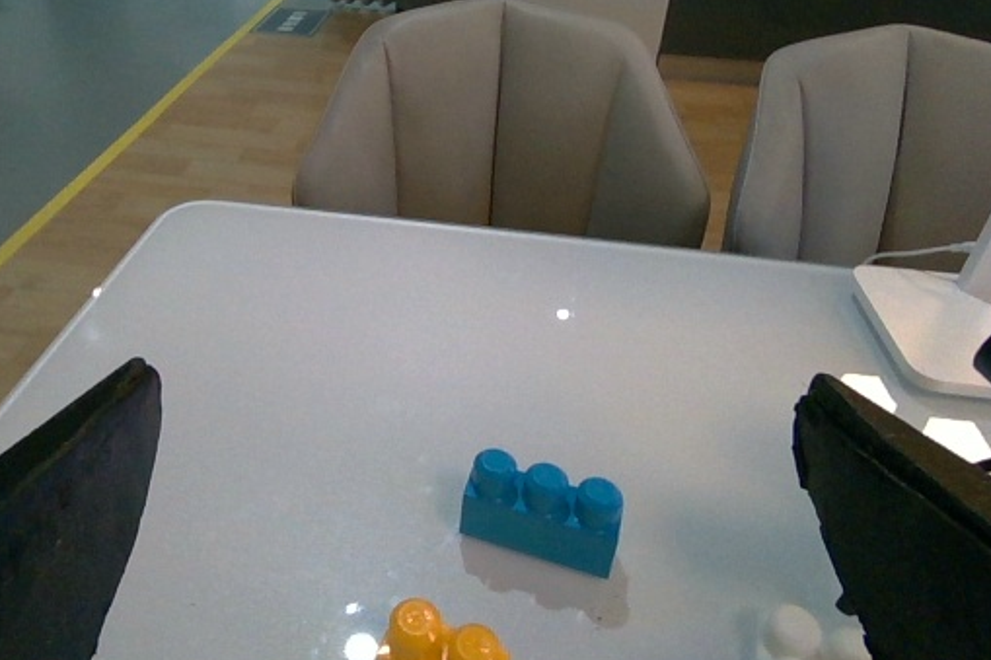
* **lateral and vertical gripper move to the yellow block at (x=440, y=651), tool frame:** 0.01 metres right, then 0.30 metres down
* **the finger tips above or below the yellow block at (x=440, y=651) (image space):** above
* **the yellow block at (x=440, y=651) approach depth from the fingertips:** 0.15 metres
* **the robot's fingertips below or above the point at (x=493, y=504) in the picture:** above
